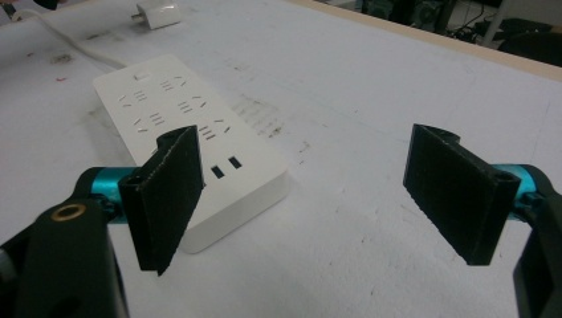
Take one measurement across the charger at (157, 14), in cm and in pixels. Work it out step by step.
Physical size ≈ 6.1 cm
Edge pixels: (138, 14), (180, 14)
Size in the image = 180 - 138 = 42 px
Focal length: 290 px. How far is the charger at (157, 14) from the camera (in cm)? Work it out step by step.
Distance from the camera = focal length × physical size / size in the image = 290 × 6.1 / 42 = 42.1 cm
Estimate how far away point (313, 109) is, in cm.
28.8
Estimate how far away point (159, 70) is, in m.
0.290
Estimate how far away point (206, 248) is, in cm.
19.1
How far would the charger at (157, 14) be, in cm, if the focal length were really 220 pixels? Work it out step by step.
Distance from the camera = focal length × physical size / size in the image = 220 × 6.1 / 42 = 32.0 cm
